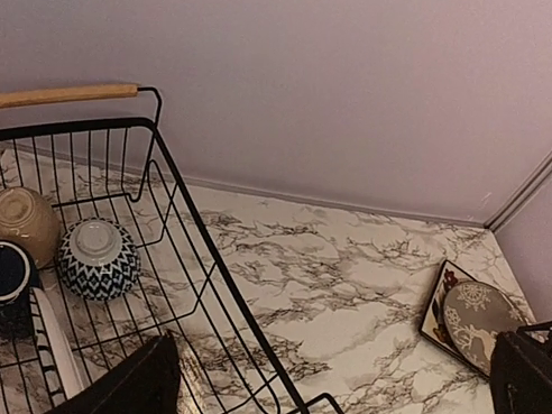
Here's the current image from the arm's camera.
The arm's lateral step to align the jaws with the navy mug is 325 mm to the left.
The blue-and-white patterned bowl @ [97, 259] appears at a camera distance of 377 mm.
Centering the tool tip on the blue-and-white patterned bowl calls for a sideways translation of 276 mm to the left.
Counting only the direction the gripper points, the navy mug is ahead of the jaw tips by 140 mm.
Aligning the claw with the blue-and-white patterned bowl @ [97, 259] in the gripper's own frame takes 276 mm to the left and 173 mm down.
